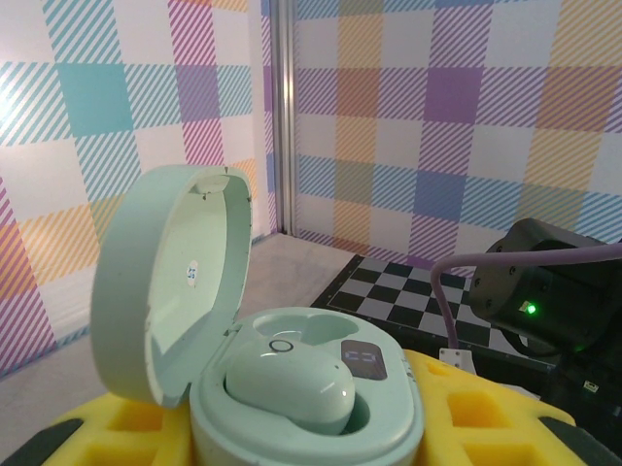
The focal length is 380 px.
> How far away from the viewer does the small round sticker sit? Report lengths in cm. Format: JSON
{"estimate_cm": 8.5}
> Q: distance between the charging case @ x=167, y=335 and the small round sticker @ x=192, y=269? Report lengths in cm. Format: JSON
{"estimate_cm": 1.6}
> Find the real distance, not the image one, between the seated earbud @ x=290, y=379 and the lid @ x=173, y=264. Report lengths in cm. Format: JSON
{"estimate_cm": 3.4}
